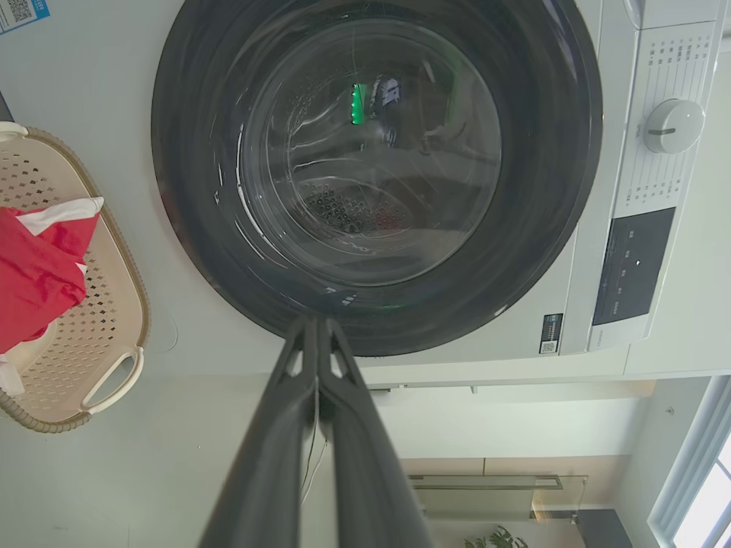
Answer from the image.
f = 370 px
Prompt: Which of these two is further from the camera: the surface at (38, 357), the surface at (528, 24)? Tell me briefly.
Response: Looks like the surface at (38, 357).

Prompt: please estimate depth for the surface at (374, 291)
Tell me briefly.
Response: The depth is 45.5 centimetres.

Prompt: Depth reading at the surface at (234, 113)? Tell me briefly.
Response: Estimated at 36.5 centimetres.

Prompt: How far does the camera sit from the surface at (190, 58)? Tell me briefly.
Response: About 32.9 centimetres from the camera.

Prompt: Distance, the surface at (234, 113) to the surface at (374, 291)? Tell me briefly.
Response: Looks like 25.3 centimetres.

Prompt: Depth of the surface at (194, 116) from the viewer? Tell me briefly.
Response: About 35.6 centimetres from the camera.

Prompt: Does the surface at (170, 132) fall at a range of less than 21 centimetres from the camera? Return a boolean.
Response: False

Prompt: Next, the distance between the surface at (170, 132) and the surface at (528, 24). Tell me briefly.
Response: ~35.2 centimetres

